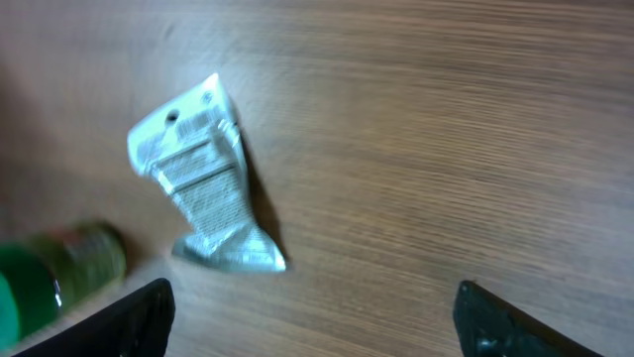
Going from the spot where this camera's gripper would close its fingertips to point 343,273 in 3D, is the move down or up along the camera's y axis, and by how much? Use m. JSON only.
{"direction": "down", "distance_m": 0.032}

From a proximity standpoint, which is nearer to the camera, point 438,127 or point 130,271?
point 438,127

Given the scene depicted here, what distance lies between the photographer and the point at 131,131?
0.818 feet

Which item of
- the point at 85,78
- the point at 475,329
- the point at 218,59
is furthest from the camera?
the point at 85,78

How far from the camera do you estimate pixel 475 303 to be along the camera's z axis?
3.27 inches

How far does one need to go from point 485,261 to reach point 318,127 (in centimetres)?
13.7

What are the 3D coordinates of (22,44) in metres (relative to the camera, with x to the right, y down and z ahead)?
(-0.241, -0.110, 0.263)

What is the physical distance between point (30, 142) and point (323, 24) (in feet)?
0.89

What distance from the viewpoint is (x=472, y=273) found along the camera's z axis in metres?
0.20

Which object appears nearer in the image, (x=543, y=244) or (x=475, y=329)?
(x=475, y=329)

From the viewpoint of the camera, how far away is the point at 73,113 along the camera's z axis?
0.26 m

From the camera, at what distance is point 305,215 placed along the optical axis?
0.23 meters

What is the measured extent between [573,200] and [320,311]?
17.6cm

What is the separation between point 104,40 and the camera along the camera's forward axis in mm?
244

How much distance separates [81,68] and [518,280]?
350 mm

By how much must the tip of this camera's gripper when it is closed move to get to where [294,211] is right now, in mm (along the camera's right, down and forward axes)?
(-13, -11, 132)

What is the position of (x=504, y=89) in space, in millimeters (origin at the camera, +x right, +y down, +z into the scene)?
(111, -51, 185)

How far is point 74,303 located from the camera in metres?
0.22

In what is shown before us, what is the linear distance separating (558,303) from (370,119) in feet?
0.53

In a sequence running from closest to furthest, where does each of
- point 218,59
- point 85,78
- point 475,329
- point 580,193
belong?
point 475,329 → point 580,193 → point 218,59 → point 85,78

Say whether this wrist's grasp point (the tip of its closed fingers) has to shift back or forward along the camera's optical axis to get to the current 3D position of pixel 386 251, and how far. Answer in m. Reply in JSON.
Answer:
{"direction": "forward", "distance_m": 0.121}

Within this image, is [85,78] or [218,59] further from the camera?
[85,78]

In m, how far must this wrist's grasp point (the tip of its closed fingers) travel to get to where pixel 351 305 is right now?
0.15

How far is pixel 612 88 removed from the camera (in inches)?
6.82

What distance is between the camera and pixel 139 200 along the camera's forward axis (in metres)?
0.26

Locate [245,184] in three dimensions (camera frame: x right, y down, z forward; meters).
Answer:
(-0.047, 0.005, 0.220)

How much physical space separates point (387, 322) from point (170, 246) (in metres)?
0.17
